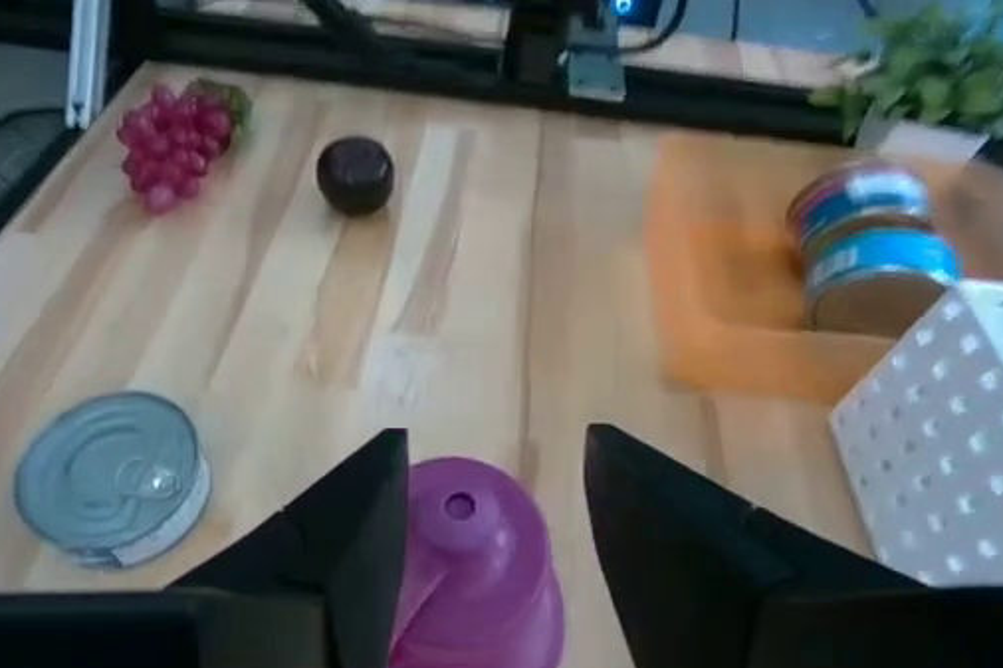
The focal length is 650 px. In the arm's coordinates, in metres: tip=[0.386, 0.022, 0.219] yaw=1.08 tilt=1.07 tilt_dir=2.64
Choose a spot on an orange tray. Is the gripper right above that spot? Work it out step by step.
Orange tray: pixel (740, 345)
Spot straight below the gripper: (494, 554)
Gap right in the picture ≈ 0.156 m
Gap up in the picture ≈ 0.182 m
Picture right, in the arm's axes = (cos(yaw), sin(yaw)) = (cos(1.08), sin(1.08)) = (0.471, 0.882)
Picture up, in the arm's axes = (-sin(yaw), cos(yaw)) = (-0.882, 0.471)
Move = gap right * picture right + gap up * picture up = 0.156 * (0.471, 0.882) + 0.182 * (-0.882, 0.471) = (-0.087, 0.223) m
Goal = tip + move = (0.386, 0.022) + (-0.087, 0.223) = (0.299, 0.245) m
Distance to move = sqrt((-0.087)^2 + 0.223^2) = 0.239 m
Lined up (within 0.02 m)? 0.239 >= 0.02, so no
